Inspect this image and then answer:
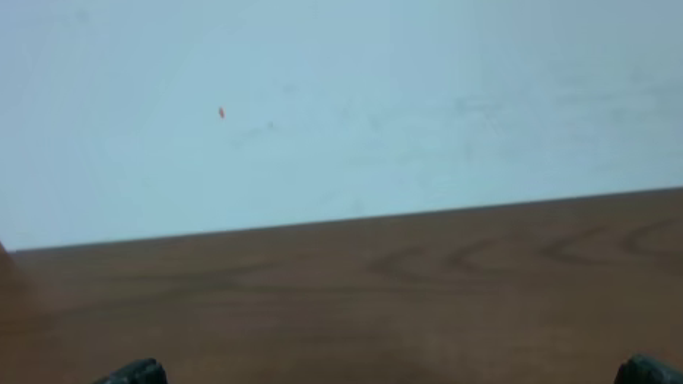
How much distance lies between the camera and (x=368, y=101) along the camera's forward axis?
55.4 cm

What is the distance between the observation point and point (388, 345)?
458 mm

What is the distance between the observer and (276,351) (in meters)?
0.474

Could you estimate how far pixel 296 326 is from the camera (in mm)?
498

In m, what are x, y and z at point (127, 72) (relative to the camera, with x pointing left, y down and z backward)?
(0.233, -0.131, -0.554)

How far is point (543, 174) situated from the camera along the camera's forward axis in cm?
59.1

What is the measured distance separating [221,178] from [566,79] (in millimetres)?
436

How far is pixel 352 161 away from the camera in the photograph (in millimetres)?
598

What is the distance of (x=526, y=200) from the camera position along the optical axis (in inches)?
24.22

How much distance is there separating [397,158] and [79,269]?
16.98 inches

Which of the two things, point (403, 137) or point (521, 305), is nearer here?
point (521, 305)

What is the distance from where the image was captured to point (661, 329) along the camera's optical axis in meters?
0.417

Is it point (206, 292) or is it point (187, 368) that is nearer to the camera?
point (187, 368)

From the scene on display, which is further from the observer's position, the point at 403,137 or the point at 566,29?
the point at 403,137

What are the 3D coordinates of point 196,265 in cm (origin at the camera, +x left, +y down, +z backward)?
(17.9, 9.2, -61.1)

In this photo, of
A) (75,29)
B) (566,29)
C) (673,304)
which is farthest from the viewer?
(75,29)

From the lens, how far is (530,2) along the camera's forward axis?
1.594ft

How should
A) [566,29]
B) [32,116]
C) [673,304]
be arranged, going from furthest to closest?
[32,116] → [566,29] → [673,304]

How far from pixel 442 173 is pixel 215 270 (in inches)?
12.14

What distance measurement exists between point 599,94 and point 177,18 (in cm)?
47.5

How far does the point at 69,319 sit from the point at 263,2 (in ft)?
1.353

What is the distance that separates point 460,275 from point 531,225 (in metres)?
0.128

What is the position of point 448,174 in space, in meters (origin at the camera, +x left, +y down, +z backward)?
(-0.138, -0.022, -0.601)
